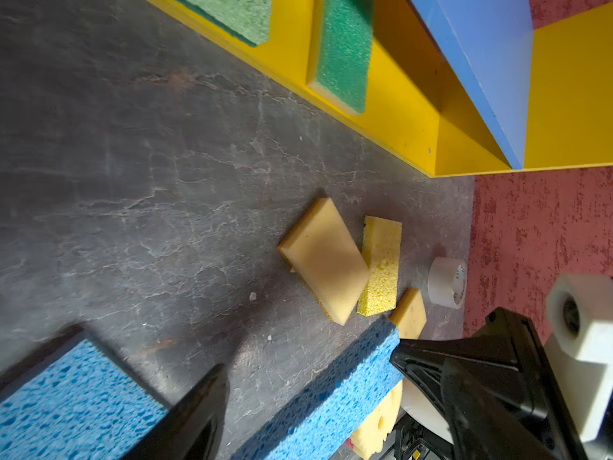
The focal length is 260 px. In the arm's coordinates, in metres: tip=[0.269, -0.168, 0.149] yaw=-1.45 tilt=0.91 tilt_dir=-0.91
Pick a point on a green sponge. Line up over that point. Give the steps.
Green sponge: pixel (342, 20)
Spot straight below the gripper: (189, 297)
Offset right in the image: about 0.127 m
Offset up in the image: about 0.228 m
Image right, in the arm's axes = (cos(yaw), sin(yaw)) = (cos(-1.45), sin(-1.45)) = (0.121, -0.993)
Image up, in the arm's axes = (-sin(yaw), cos(yaw)) = (0.993, 0.121)
Move = offset right * image right + offset up * image up = 0.127 * (0.121, -0.993) + 0.228 * (0.993, 0.121) = (0.242, -0.099) m
New position = tip + move = (0.269, -0.168) + (0.242, -0.099) = (0.511, -0.267) m
Length of the move = sqrt(0.242^2 + (-0.099)^2) = 0.261 m
Lined up before the move (within 0.02 m)? 0.261 >= 0.02, so no
